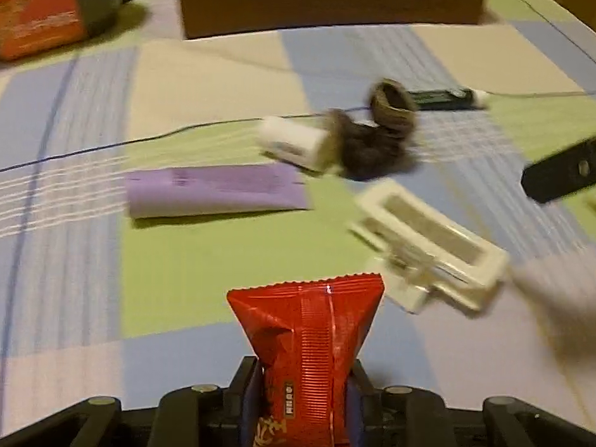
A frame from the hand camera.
> Relative to the purple tube, does the red snack packet at (x=304, y=357) belong to the background or the foreground of the shot?
A) the background
B) the foreground
B
> Starting at the camera, which would the arm touch after the longer straight move, the red snack packet at (x=304, y=357) or the purple tube?
A) the purple tube
B) the red snack packet
A
> Trimming the picture strip by strip from its bottom, does the purple tube survive longer than the red snack packet at (x=304, y=357)?
A) no
B) yes
B
